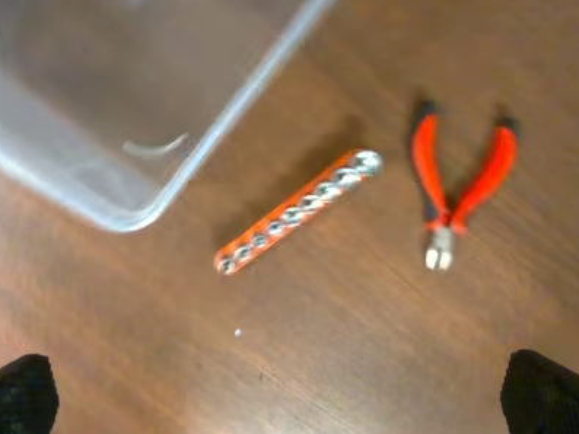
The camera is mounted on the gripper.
What's the distance to the little orange strip @ (x=299, y=210) from the camera position?
[A] 7.3 centimetres [B] 29.8 centimetres [C] 60.3 centimetres [D] 14.7 centimetres
B

Determine whether the spot at pixel (x=439, y=379) or the spot at pixel (x=143, y=18) is closer to the camera.
[A] the spot at pixel (x=439, y=379) [B] the spot at pixel (x=143, y=18)
B

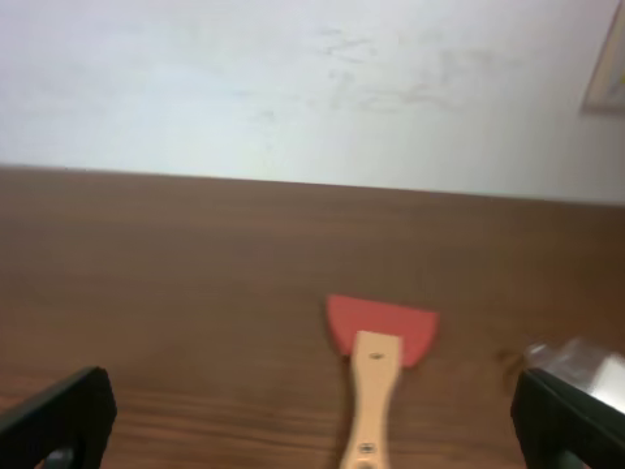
What's the distance to the spot at pixel (x=141, y=381) from the camera position?
[A] 11.0 centimetres [B] 18.3 centimetres [C] 30.5 centimetres [D] 6.6 centimetres
C

Determine whether the spot at pixel (x=124, y=240) or the spot at pixel (x=388, y=355) is closer to the camera.
[A] the spot at pixel (x=388, y=355) [B] the spot at pixel (x=124, y=240)
A

